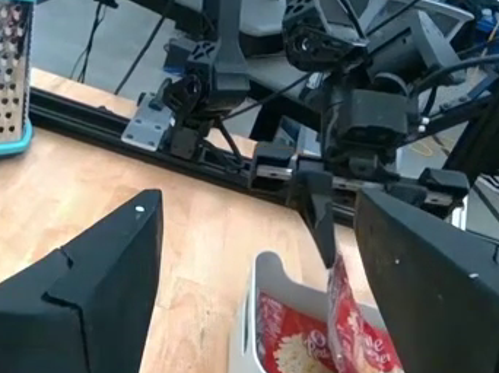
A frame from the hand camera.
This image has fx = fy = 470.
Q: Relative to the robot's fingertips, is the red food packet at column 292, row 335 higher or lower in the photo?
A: Lower
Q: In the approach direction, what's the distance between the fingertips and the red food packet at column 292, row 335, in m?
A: Around 0.204 metres
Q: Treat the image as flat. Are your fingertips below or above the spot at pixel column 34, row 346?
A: Above
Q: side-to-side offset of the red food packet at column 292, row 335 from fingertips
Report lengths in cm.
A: Right by 5.3 centimetres
